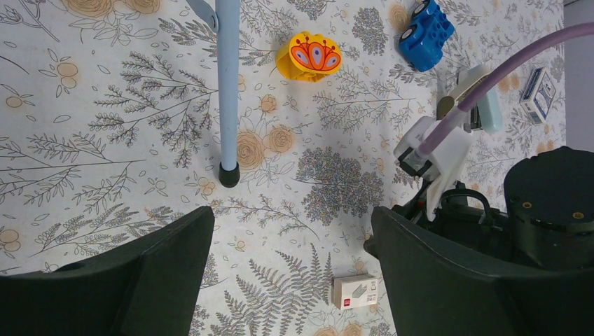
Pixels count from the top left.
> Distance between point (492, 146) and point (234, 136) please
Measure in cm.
roughly 47.4 centimeters
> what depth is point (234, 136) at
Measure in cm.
roughly 23.7 centimeters
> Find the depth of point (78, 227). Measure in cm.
roughly 23.6 centimeters
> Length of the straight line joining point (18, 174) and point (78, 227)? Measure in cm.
roughly 5.5 centimeters
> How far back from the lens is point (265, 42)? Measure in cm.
roughly 31.4 centimeters
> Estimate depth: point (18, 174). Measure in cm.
roughly 21.9 centimeters
